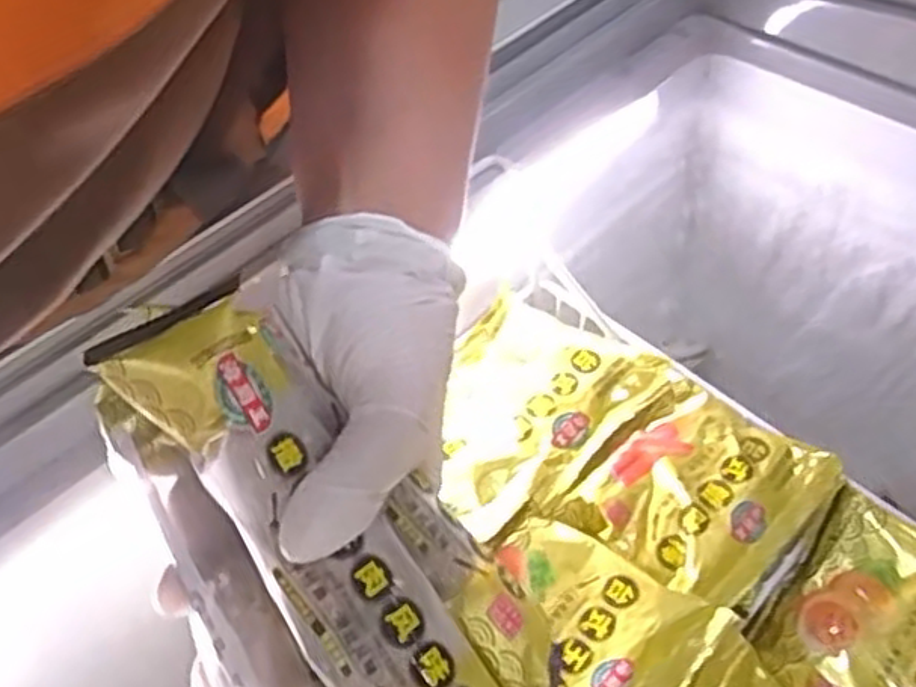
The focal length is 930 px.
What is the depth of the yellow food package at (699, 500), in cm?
47.5
